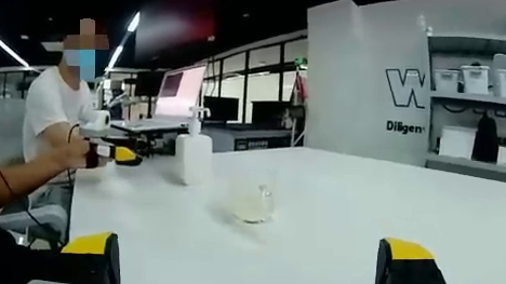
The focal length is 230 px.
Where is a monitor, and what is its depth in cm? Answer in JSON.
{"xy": [180, 91], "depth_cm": 91.4}
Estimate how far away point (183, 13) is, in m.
0.764
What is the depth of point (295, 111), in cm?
291.7
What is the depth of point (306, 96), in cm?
296.1
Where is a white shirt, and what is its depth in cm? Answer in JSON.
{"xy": [52, 104], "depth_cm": 58.0}
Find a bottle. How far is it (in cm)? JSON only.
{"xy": [194, 147], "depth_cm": 55.0}
